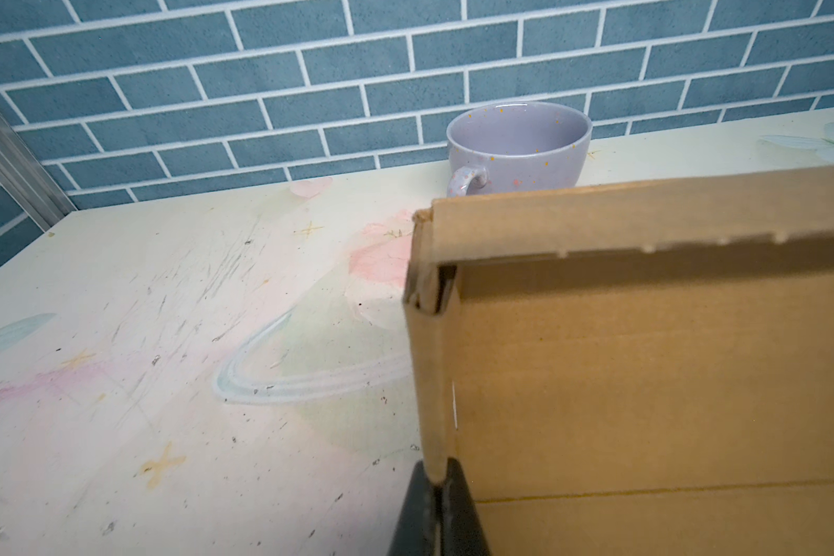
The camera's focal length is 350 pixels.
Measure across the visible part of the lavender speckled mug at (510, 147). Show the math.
Physical size ≈ 10.8 cm
Opposite edges: (448, 152), (589, 141)
Size in pixels = √((589 − 448)² + (152 − 141)²) = 141 px
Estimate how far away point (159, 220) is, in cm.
41.7
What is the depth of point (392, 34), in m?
0.399
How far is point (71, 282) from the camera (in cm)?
34.5
